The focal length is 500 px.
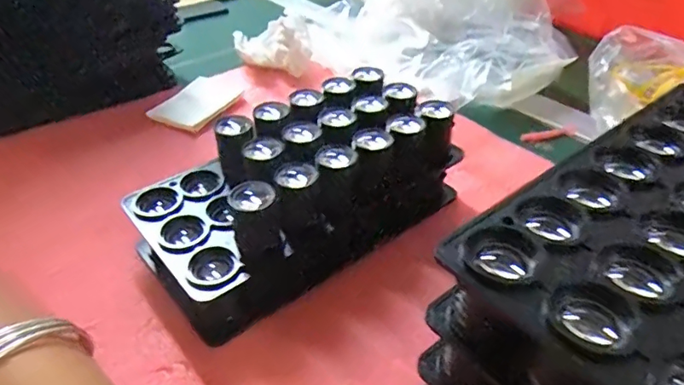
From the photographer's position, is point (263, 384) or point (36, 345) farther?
point (263, 384)

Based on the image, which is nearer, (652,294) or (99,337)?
(652,294)

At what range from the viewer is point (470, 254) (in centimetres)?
17.1

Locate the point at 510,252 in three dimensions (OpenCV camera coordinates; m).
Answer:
(0.058, 0.021, 0.174)

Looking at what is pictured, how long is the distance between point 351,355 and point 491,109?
0.959 ft

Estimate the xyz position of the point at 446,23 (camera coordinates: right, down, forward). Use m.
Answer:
(0.105, -0.170, 0.507)

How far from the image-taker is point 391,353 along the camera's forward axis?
26.1 centimetres

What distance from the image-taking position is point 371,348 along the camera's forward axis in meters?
0.26

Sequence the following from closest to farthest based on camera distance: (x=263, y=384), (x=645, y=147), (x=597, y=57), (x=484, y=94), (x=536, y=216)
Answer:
(x=536, y=216) → (x=645, y=147) → (x=263, y=384) → (x=597, y=57) → (x=484, y=94)

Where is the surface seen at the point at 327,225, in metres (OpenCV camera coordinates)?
(-0.008, 0.018, 0.274)

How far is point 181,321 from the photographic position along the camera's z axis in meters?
0.27

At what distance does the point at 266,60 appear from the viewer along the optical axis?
1.658 feet

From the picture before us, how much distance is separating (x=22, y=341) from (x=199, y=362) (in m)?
0.08

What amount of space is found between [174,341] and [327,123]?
146 millimetres

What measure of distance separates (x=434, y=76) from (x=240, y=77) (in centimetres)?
19.7

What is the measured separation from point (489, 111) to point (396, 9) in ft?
0.47

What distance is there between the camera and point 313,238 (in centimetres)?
27.2

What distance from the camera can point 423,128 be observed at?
0.977 feet

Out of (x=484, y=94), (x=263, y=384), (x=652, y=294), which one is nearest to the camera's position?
(x=652, y=294)

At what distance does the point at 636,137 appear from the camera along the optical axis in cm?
22.1

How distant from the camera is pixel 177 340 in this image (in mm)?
259

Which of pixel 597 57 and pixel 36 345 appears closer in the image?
pixel 36 345

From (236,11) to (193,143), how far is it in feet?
1.14
